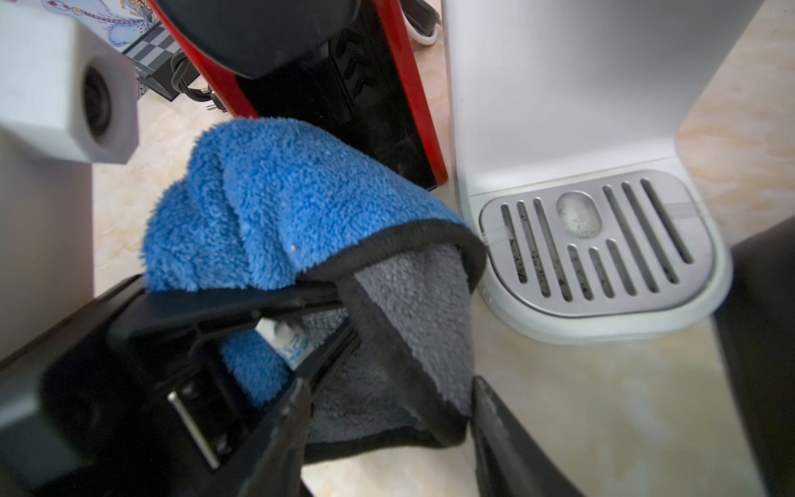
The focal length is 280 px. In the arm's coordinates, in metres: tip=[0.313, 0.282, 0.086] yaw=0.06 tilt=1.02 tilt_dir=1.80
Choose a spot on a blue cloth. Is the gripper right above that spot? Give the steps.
Blue cloth: at (280, 195)
Where the gripper would land: (425, 404)
Offset right in the picture ~ -0.024 m
Offset up in the picture ~ 0.051 m
Picture right, in the arm's axes = (cos(yaw), sin(yaw)) = (cos(0.06), sin(0.06)) = (0.998, 0.060)
Picture up, in the arm's axes = (-sin(yaw), cos(yaw)) = (-0.060, 0.998)
Move = offset right * picture right + offset up * picture up = -0.024 * (0.998, 0.060) + 0.051 * (-0.060, 0.998) = (-0.027, 0.049) m
Goal = tip + move = (0.313, 0.282) + (-0.027, 0.049) = (0.286, 0.331) m
Distance to move = sqrt((-0.027)**2 + 0.049**2) = 0.056 m
Lined up (within 0.02 m)? 0.056 >= 0.02, so no
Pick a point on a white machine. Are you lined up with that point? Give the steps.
White machine: at (578, 80)
Where the gripper would land: (425, 404)
Offset right in the picture ~ 0.094 m
Offset up in the picture ~ 0.123 m
Picture right, in the arm's axes = (cos(yaw), sin(yaw)) = (cos(0.06), sin(0.06)) = (0.998, 0.060)
Picture up, in the arm's axes = (-sin(yaw), cos(yaw)) = (-0.060, 0.998)
Move = offset right * picture right + offset up * picture up = 0.094 * (0.998, 0.060) + 0.123 * (-0.060, 0.998) = (0.086, 0.128) m
Goal = tip + move = (0.313, 0.282) + (0.086, 0.128) = (0.399, 0.410) m
Distance to move = sqrt(0.086**2 + 0.128**2) = 0.154 m
Lined up (within 0.02 m)? 0.154 >= 0.02, so no
